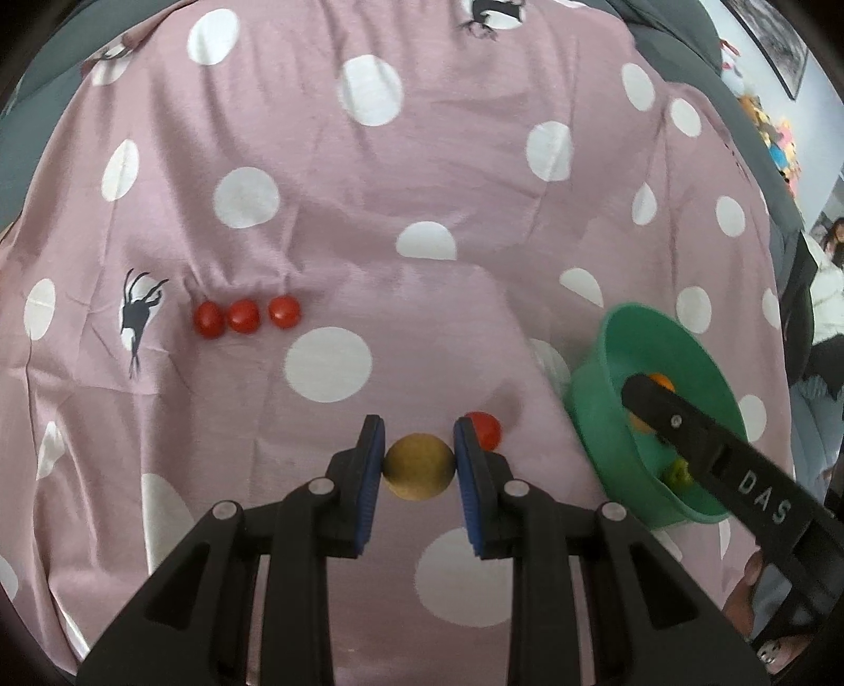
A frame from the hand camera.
What is the depth value of the red round fruit at column 285, row 311? A rough figure will do. Write numbers in words. ten inches
In terms of distance to the camera, which is greater: the green bowl or the small glossy red fruit at column 244, row 315? the green bowl
How wide is the white circle at column 329, row 363 where the fingers would close on it? A rough figure will do. Write numbers in words. three inches
Depth estimate for the white circle at column 329, row 363, please. A rough figure will do. Write numbers in words. ten inches
In the actual world, the white circle at column 329, row 363 is how far from the green bowl at column 637, row 339? A rough figure will do. Write numbers in words. eleven inches
